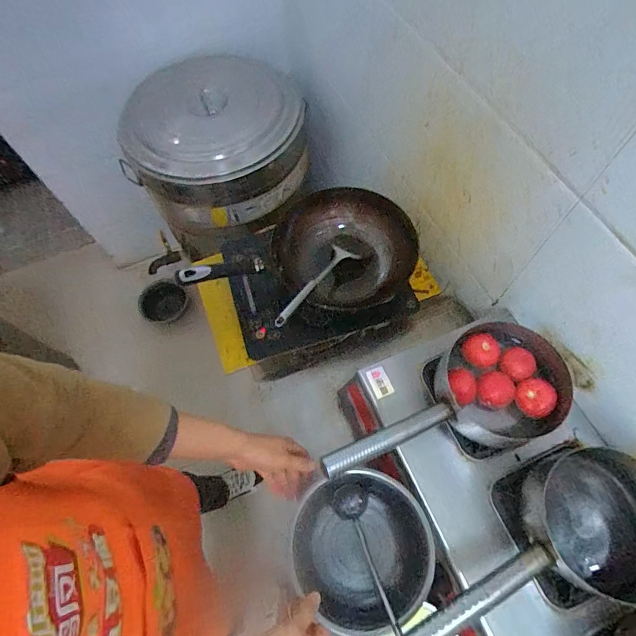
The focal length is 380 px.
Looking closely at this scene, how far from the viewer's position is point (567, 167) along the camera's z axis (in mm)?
505

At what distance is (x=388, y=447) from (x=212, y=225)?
85.3cm

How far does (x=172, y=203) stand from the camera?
1.046 metres

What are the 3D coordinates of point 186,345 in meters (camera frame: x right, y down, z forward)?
(-0.540, 0.113, 1.570)

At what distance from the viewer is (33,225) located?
72.81 inches

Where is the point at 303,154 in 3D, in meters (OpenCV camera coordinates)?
(-0.041, -0.454, 1.065)

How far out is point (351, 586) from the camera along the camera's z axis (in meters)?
0.573

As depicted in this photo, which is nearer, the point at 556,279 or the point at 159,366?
the point at 556,279

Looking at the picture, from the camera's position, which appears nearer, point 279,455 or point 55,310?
point 279,455

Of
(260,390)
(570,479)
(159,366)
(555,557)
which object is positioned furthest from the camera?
(159,366)

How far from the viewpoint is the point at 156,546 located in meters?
0.550

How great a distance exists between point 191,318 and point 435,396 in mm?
1199

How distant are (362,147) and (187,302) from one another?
0.900m

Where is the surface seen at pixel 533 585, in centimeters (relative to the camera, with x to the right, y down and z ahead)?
(31.0, 38.5, 55.2)

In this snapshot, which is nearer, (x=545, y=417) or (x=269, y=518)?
(x=545, y=417)

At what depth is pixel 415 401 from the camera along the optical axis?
2.172 ft

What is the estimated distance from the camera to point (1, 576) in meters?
0.243

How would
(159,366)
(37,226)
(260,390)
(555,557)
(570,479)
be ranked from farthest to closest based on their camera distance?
(37,226), (159,366), (260,390), (570,479), (555,557)

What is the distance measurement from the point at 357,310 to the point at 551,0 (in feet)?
1.747

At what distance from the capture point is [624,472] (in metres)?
0.545

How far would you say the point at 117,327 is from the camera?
160.4cm

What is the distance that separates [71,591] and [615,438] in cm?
72.3

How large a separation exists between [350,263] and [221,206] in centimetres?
45.9
